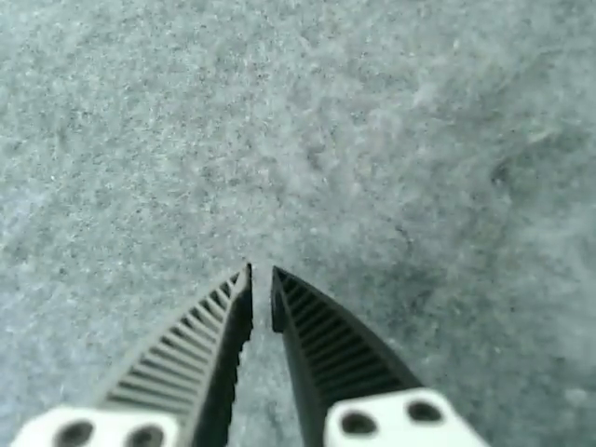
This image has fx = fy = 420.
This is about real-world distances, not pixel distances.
The distance of the spot at pixel (20, 63) from the spot at pixel (270, 353) is about 17.5 centimeters.
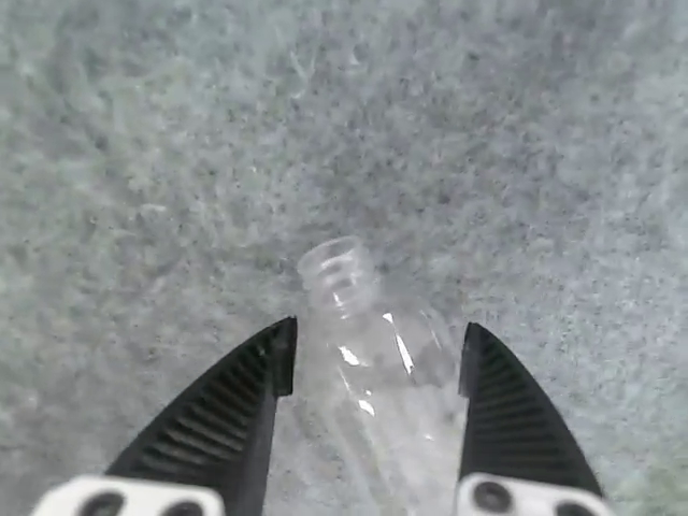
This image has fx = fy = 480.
The distance of the spot at pixel (39, 190) from the spot at pixel (572, 26) is about 15.6 centimeters.
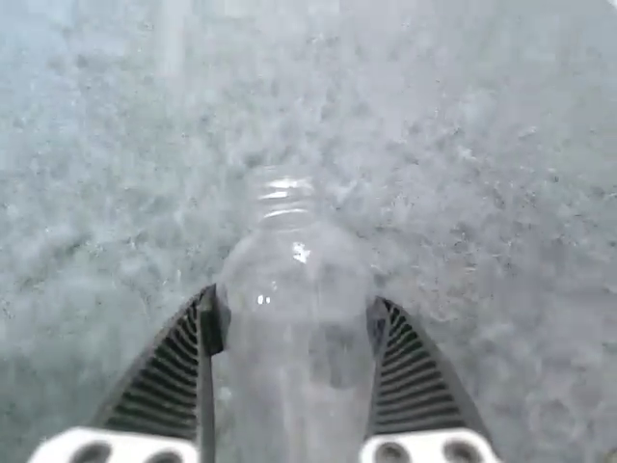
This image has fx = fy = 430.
The distance of the spot at pixel (603, 15) from the spot at pixel (93, 336) is about 37.4 centimeters.
